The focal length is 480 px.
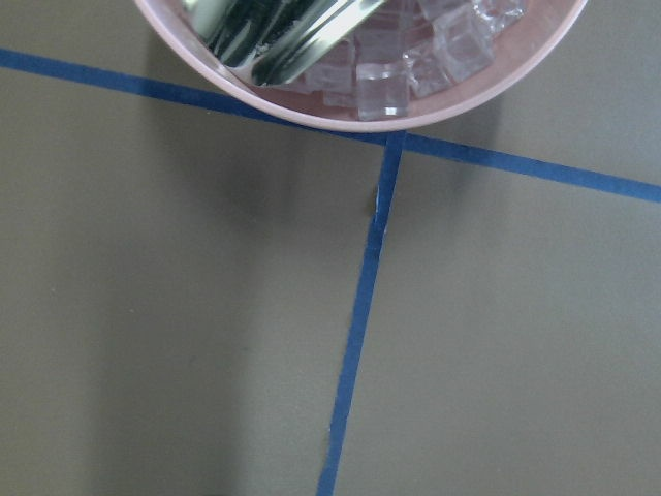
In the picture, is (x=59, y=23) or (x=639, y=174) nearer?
(x=59, y=23)

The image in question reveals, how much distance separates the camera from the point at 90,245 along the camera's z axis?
0.909 ft

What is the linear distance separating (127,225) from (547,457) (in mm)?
292

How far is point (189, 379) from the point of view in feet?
0.935

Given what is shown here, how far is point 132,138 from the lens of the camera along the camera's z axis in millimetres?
274

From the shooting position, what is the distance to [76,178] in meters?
0.274

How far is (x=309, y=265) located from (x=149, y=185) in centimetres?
10.3

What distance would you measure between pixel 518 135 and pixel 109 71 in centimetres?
23.9

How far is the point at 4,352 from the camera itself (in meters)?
0.279

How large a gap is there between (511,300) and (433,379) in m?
0.068

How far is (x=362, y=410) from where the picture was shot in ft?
0.954

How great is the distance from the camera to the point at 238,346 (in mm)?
285

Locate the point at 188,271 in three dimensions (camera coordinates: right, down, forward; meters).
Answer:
(-0.084, 0.015, 0.280)

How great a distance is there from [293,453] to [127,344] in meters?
0.119

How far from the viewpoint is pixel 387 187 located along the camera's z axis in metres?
0.281

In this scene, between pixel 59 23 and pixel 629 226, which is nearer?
pixel 59 23

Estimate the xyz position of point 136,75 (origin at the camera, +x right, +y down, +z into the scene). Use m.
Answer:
(-0.111, -0.097, 0.271)

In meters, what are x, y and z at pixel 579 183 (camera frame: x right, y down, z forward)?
(0.149, -0.038, 0.286)

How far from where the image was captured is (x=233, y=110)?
27.6cm

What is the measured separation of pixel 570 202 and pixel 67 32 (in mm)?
307
